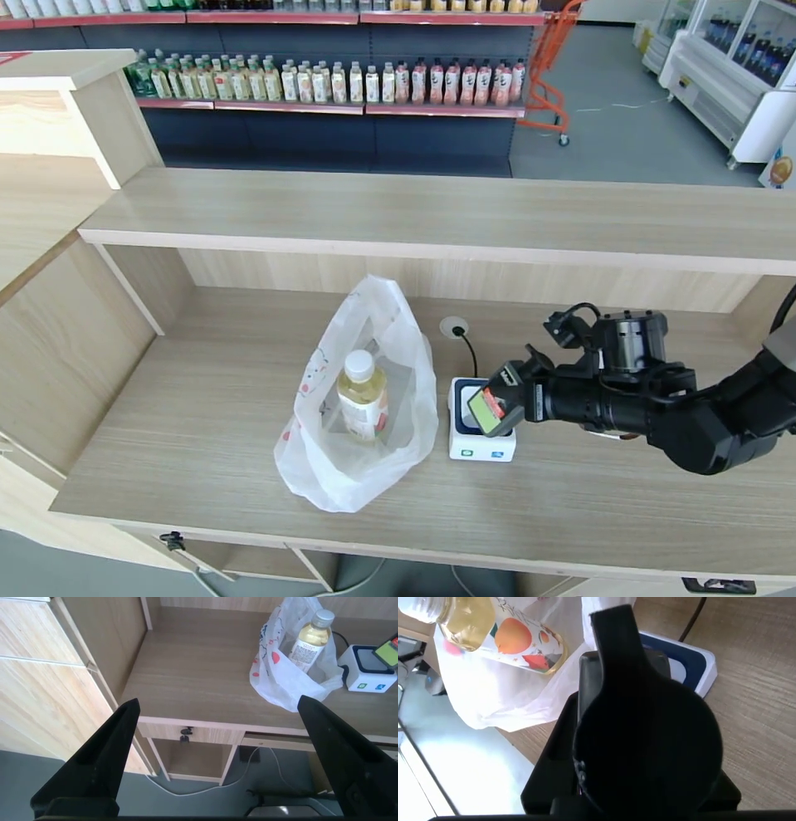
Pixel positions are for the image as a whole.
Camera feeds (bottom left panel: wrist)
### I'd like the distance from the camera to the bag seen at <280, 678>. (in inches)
17.6 inches

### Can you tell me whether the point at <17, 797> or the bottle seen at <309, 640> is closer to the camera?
the bottle seen at <309, 640>

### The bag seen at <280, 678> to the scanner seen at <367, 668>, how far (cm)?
22.4 centimetres

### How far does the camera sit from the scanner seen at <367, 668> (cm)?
48.2 centimetres

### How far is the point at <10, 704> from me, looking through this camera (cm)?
59.6 centimetres

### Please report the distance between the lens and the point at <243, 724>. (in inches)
18.0 inches

